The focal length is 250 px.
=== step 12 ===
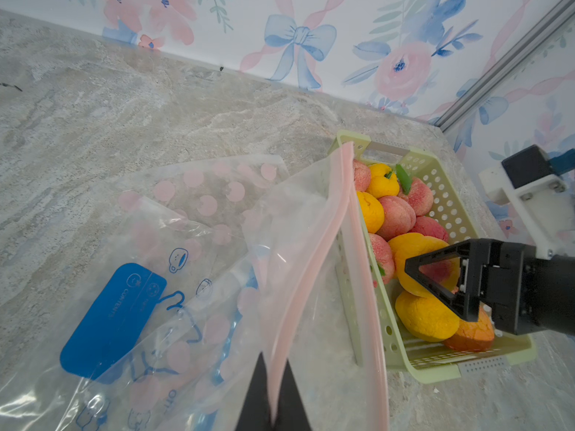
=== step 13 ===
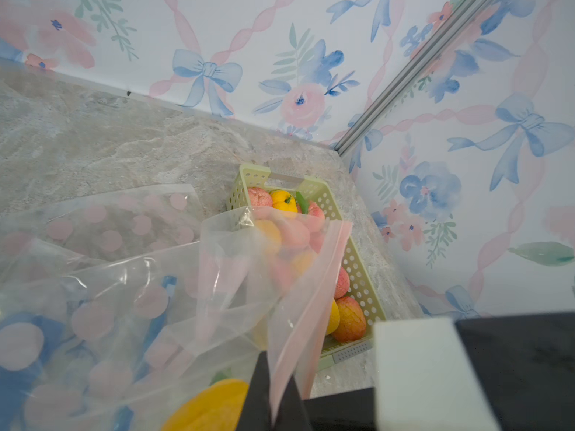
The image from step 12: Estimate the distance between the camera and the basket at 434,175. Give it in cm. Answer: 44.3 centimetres.
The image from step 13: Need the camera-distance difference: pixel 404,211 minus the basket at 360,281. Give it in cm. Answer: 27.6 centimetres.
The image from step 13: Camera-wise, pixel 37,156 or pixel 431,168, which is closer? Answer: Pixel 37,156.
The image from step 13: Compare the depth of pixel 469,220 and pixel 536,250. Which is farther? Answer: Pixel 469,220.
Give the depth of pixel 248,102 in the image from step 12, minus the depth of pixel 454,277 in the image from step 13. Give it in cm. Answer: -19.1 centimetres.
